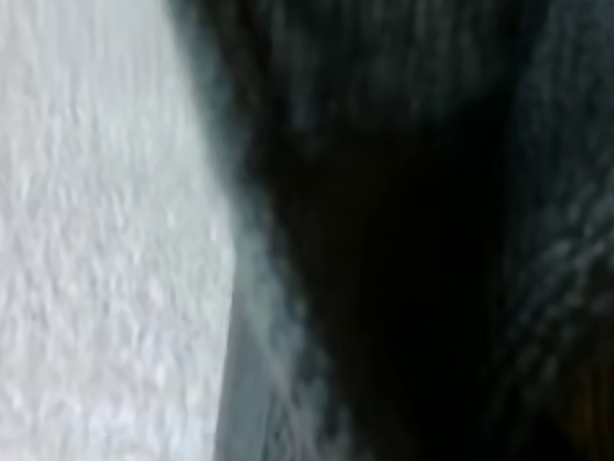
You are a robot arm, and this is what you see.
Relative to the camera, the surface at 120,148 sits at a depth of 7.3 inches.
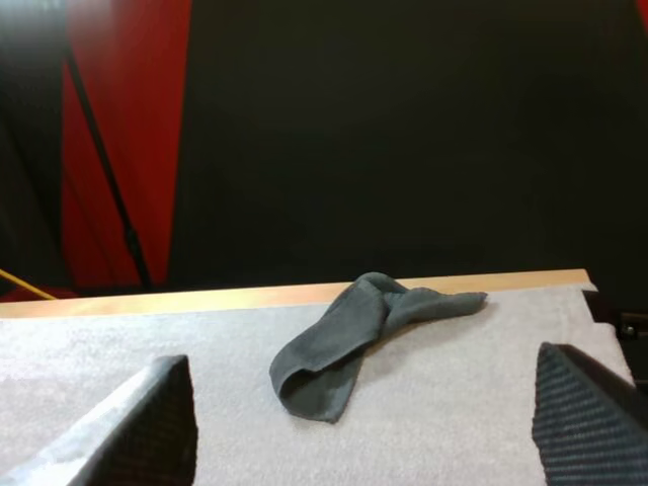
Relative to the camera, the surface at 343,258 sits at a depth of 57.3 inches.
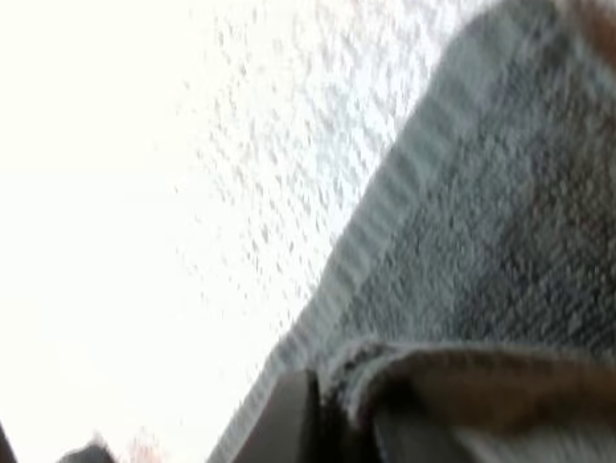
Relative to the camera, the surface at 465,173 sits at a depth of 8.2 inches.
